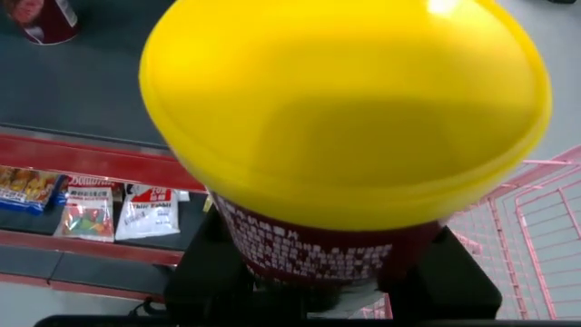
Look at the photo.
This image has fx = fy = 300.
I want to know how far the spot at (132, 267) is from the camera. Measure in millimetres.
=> I'd estimate 988mm.
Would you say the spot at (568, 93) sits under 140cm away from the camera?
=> No
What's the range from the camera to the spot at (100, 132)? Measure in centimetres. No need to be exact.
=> Estimated at 30cm.
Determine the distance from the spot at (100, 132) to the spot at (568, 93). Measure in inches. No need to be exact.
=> ~102in
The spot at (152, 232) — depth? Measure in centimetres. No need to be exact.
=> Estimated at 65cm.
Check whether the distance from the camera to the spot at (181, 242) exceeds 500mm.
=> Yes
